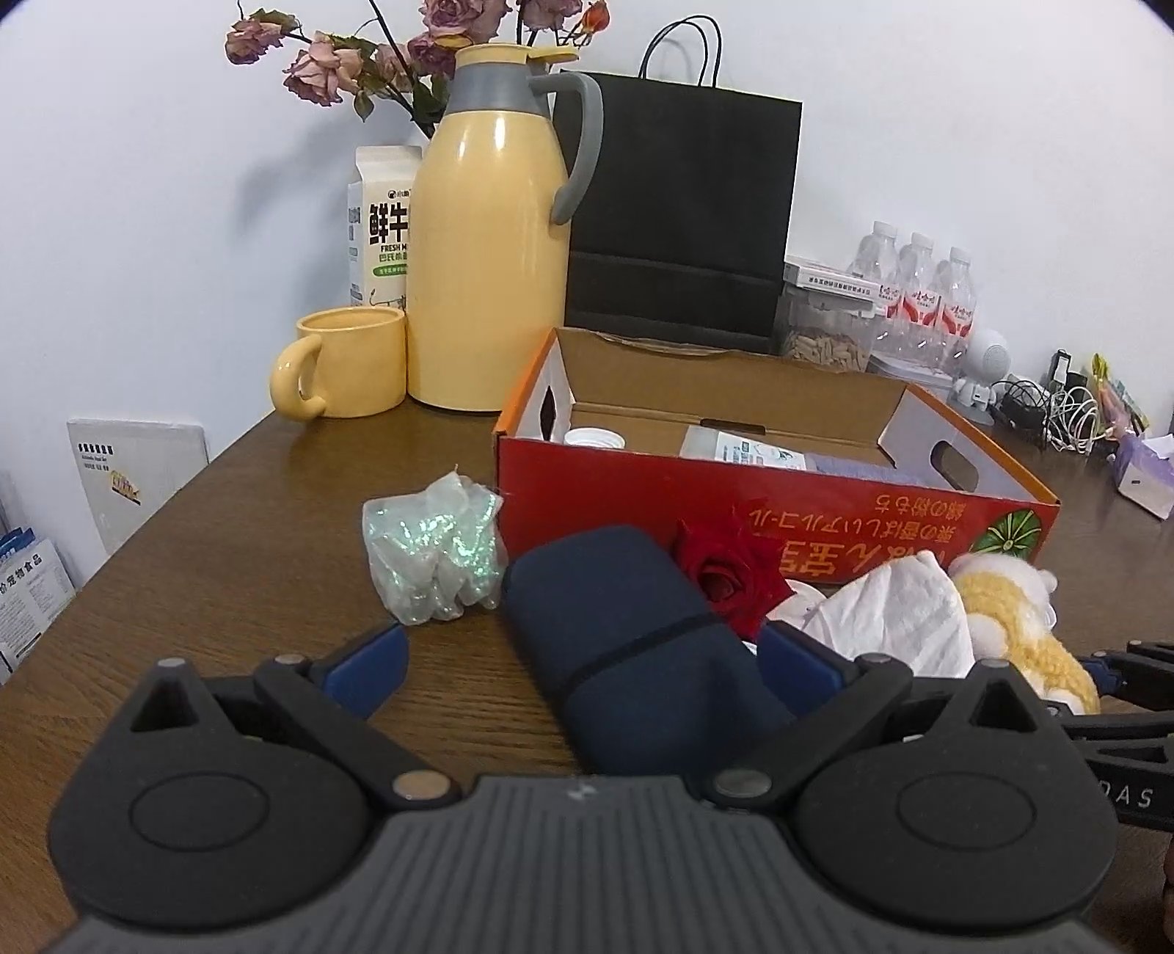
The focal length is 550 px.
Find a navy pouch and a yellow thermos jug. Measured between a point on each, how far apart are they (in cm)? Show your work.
Navy pouch: pixel (654, 687), depth ~ 16.4 cm
Yellow thermos jug: pixel (495, 200), depth ~ 36.9 cm
Gap in the image plane ~ 29.3 cm
Depth gap = 36.9 - 16.4 = 20.5 cm
Straight-line distance = sqrt(gap in the image plane**2 + depth gap**2) = sqrt(29.3**2 + 20.5**2) = 35.8 cm
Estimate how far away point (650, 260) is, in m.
0.527
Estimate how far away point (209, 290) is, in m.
0.641
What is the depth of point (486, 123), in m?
0.351
